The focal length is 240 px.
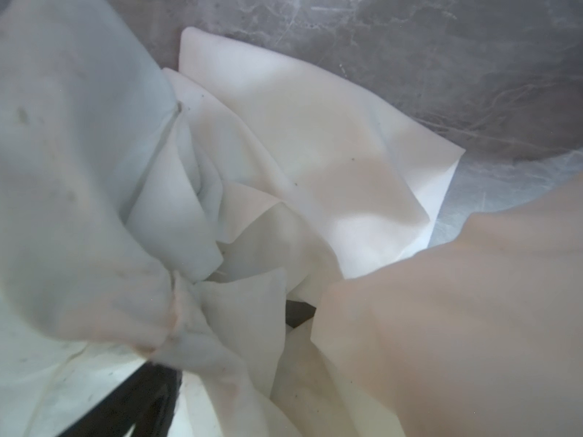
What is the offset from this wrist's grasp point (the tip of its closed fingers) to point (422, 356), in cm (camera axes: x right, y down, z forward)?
(3.2, -1.4, -2.9)

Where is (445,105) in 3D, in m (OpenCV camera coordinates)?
(0.082, -0.056, 0.125)

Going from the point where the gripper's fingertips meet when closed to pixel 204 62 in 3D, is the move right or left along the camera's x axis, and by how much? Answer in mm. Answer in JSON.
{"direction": "left", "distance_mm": 51}

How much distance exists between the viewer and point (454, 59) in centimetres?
11.9

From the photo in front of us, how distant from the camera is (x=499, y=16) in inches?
4.36

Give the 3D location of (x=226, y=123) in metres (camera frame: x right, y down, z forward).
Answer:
(-0.036, -0.050, 0.138)

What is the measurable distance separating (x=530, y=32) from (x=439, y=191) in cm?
7.8

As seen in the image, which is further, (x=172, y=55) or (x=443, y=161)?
(x=172, y=55)

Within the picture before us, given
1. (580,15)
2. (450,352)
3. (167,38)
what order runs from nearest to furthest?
(450,352), (580,15), (167,38)

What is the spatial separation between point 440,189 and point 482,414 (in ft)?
0.35

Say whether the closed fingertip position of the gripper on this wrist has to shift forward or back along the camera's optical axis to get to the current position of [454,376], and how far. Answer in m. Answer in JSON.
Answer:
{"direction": "back", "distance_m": 0.035}

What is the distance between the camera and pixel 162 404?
0.275 feet

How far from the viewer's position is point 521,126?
0.12m

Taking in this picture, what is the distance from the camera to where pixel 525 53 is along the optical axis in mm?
111

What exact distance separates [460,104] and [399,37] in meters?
0.05

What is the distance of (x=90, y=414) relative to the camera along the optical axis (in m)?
0.06

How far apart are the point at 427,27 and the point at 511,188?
91 millimetres

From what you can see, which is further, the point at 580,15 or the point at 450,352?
the point at 580,15

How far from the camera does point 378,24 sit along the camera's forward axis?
0.12 m

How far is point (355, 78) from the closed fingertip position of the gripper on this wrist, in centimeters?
13.1

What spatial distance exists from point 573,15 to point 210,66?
0.18 meters

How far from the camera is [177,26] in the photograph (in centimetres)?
14.9

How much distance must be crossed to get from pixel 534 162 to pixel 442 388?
127mm

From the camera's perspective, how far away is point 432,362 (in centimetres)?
6.4

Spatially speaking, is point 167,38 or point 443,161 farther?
point 167,38

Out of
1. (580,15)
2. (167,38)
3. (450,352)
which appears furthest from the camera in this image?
(167,38)

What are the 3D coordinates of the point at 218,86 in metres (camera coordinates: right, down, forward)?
(-0.040, -0.068, 0.136)
